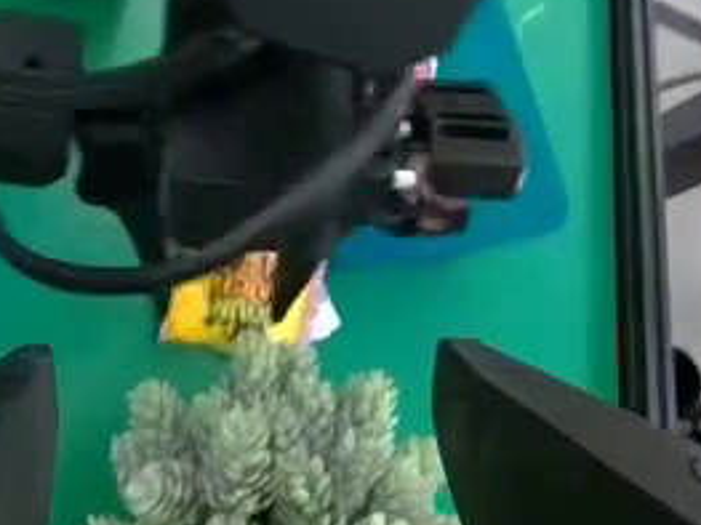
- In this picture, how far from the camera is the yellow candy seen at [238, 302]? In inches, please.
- 15.2 inches
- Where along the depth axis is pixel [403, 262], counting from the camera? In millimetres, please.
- 468 millimetres
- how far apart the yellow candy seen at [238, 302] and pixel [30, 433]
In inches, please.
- 11.9 inches
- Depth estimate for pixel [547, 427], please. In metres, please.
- 0.086 metres
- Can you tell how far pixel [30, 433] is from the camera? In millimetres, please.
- 86 millimetres
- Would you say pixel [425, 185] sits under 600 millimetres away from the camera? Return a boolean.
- true
